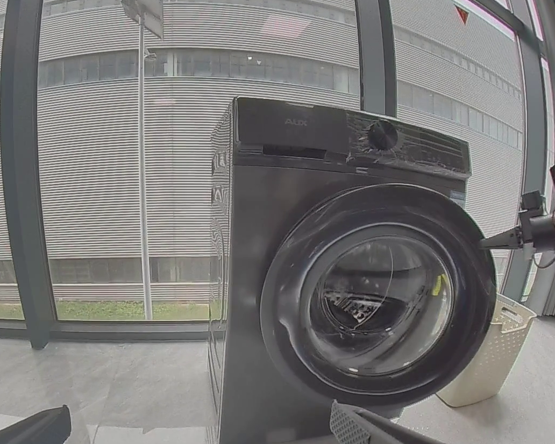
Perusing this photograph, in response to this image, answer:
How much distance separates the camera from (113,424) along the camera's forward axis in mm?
569

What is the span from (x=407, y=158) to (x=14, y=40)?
1.295m

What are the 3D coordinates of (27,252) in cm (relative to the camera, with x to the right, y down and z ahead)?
(-92.9, 8.6, 77.2)

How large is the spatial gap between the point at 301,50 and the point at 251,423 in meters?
1.364

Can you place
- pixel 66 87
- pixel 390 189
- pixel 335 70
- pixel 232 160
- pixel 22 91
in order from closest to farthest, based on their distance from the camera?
1. pixel 232 160
2. pixel 390 189
3. pixel 22 91
4. pixel 66 87
5. pixel 335 70

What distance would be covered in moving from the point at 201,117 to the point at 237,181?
70.3 centimetres

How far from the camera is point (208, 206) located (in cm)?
111.5

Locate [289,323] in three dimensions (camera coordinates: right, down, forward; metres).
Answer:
(0.030, 0.198, 0.538)

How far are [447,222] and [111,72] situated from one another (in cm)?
121.3

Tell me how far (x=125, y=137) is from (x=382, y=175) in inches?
35.96

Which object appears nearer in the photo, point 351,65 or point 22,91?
point 22,91

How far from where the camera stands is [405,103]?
1254 mm

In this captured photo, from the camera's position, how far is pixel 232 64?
106.9 cm

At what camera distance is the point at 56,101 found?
85.6 centimetres

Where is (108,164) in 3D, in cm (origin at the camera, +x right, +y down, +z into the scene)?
(-64.4, -24.9, 96.4)

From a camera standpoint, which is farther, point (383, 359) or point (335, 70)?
point (335, 70)

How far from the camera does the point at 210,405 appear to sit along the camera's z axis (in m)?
0.743

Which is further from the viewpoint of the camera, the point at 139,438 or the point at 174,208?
the point at 174,208

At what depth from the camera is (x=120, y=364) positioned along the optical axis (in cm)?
84.6

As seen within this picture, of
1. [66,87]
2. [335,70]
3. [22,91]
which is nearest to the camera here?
[22,91]

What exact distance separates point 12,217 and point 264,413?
1.079 meters

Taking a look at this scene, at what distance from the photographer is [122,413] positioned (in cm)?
61.8

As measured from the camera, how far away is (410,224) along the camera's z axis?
0.627m
